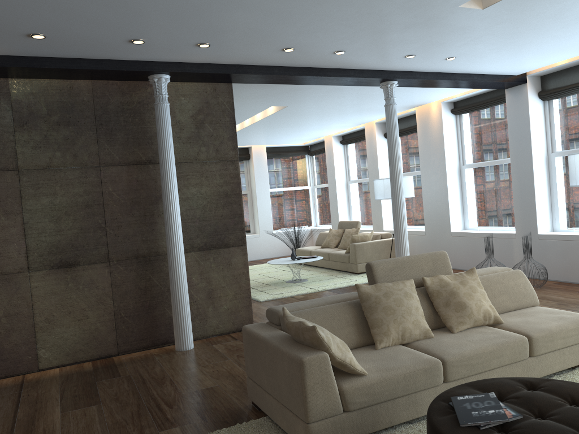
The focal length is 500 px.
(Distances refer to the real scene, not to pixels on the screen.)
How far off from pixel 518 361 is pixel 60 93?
15.7 ft

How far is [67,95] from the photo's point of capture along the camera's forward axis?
5109mm

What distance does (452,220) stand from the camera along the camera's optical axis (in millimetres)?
9015

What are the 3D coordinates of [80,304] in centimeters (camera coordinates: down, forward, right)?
(90, 514, -215)

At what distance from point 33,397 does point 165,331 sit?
152 cm

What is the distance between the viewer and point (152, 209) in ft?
17.9

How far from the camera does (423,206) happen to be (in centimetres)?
1012

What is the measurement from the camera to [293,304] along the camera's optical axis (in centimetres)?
374

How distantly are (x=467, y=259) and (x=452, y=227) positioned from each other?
64cm

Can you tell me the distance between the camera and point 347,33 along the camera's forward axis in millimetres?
4719

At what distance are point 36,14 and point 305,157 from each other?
35.5 ft

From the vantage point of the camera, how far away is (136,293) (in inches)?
212

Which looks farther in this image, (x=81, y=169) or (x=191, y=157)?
(x=191, y=157)

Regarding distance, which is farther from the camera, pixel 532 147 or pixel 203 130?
pixel 532 147

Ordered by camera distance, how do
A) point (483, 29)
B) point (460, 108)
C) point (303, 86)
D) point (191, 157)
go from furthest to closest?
point (460, 108) > point (303, 86) > point (191, 157) > point (483, 29)

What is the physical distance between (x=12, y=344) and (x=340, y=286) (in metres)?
4.84

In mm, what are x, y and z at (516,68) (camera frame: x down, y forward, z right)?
(-2010, 6789, 3074)

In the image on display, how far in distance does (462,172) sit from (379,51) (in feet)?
14.4

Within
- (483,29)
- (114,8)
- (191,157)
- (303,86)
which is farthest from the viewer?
(303,86)

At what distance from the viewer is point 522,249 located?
7.65 meters

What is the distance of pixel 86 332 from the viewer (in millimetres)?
5163

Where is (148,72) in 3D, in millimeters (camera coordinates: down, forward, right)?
(-1464, 5082, -1424)

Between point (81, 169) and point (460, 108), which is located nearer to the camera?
point (81, 169)
